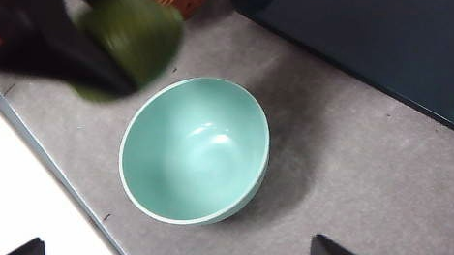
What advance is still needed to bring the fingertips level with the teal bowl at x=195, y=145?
About 9.8 in.
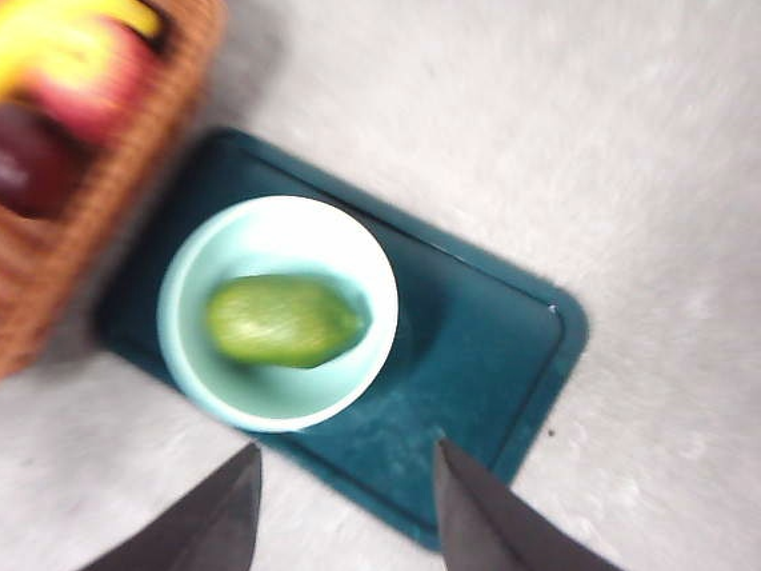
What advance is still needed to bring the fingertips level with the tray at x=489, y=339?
About 8.3 in.
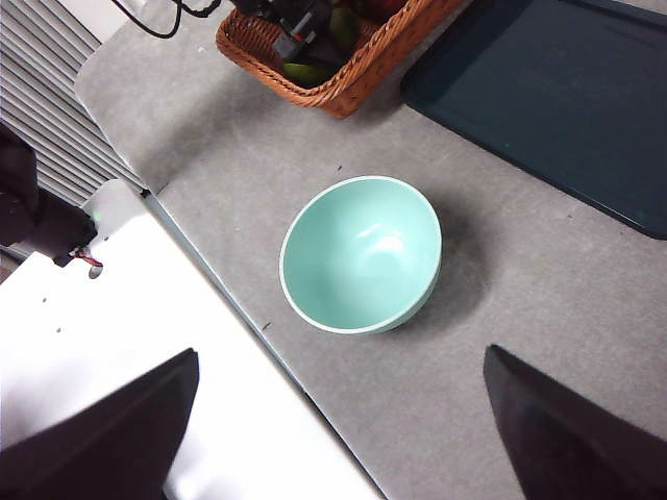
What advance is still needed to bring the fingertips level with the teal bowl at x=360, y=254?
About 9.7 in.
